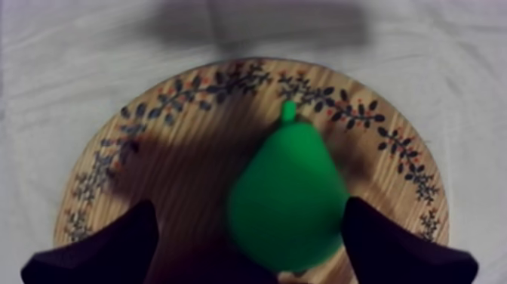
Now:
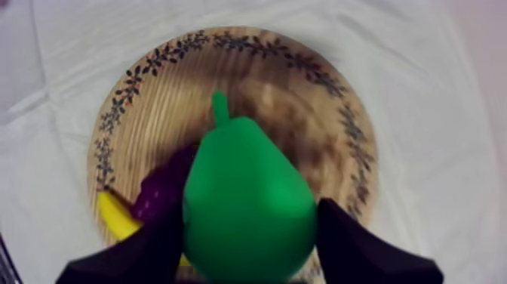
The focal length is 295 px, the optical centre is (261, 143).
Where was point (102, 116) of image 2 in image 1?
[77, 176]
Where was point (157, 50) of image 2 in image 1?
[177, 80]
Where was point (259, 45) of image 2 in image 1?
[346, 107]
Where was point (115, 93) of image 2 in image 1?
[100, 142]
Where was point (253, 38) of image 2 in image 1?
[341, 92]
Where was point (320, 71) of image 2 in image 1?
[416, 162]
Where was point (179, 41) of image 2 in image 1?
[218, 73]
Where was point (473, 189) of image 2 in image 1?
out of view
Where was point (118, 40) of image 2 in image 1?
[114, 46]
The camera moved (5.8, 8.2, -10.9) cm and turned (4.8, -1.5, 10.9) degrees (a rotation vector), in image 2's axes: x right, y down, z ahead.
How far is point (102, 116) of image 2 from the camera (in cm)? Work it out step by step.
In image 1: (77, 176)
Lens distortion: too large to triangulate
Depth by eye ≈ 26.7 cm
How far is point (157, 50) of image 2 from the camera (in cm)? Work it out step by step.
In image 1: (177, 80)
Lens distortion: too large to triangulate
Depth by eye ≈ 27.7 cm
